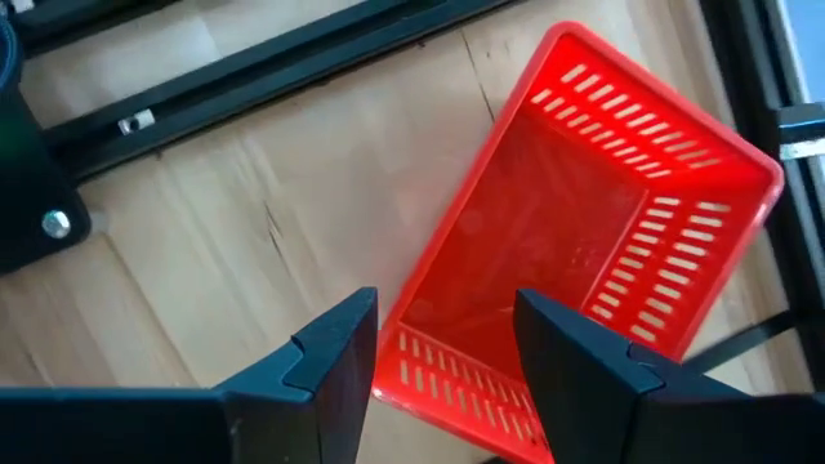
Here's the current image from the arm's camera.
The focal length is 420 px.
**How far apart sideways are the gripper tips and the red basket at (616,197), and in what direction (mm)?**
right by 95

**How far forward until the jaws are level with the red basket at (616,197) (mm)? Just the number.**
116

